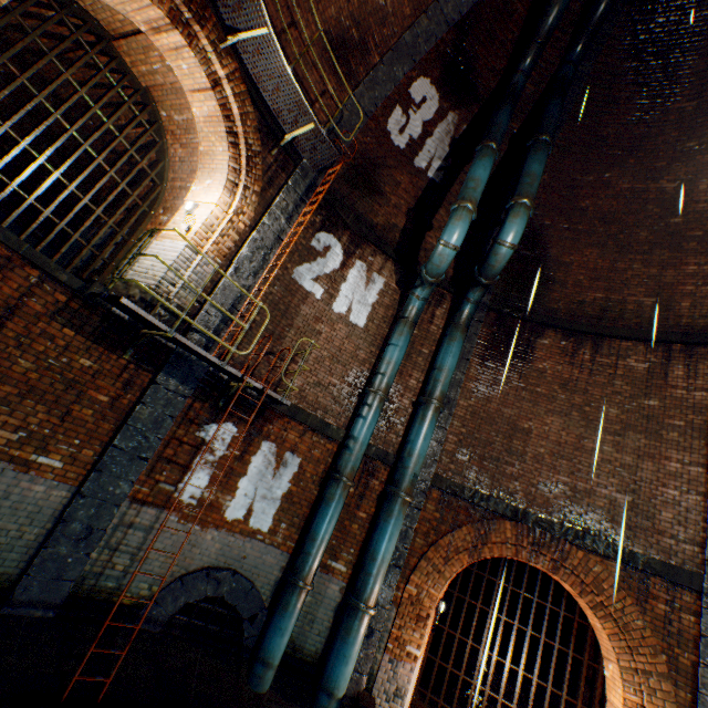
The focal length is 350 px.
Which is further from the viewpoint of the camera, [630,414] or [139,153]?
[139,153]

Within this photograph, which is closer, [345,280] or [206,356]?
[206,356]

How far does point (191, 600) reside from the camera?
20.5ft

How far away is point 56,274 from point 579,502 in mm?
10124

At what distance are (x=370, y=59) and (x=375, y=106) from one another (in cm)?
101

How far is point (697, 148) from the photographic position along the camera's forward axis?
8.82 metres

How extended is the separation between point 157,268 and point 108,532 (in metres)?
4.53

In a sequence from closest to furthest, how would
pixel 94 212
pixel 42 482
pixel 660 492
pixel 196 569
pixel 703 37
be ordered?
pixel 42 482, pixel 196 569, pixel 660 492, pixel 94 212, pixel 703 37

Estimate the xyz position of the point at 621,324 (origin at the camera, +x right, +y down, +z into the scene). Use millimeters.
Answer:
(6727, -738, 8914)

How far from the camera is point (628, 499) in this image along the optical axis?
7.14 m

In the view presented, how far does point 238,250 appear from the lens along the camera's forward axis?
723 centimetres

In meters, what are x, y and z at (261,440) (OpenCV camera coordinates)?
(-1.93, 1.81, 7.39)

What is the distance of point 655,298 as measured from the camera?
8828mm

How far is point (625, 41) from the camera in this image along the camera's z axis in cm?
902

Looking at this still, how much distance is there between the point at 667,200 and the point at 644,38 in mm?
4049

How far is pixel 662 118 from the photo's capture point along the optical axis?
913 centimetres

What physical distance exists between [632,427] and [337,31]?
11029 mm

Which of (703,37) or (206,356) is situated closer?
(206,356)

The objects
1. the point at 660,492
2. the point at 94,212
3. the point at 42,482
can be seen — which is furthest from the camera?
the point at 94,212

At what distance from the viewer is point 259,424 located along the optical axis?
740 centimetres

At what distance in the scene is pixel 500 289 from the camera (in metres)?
10.0

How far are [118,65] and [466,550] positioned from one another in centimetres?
1259

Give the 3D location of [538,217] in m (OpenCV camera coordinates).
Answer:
(5.37, -3.98, 10.31)
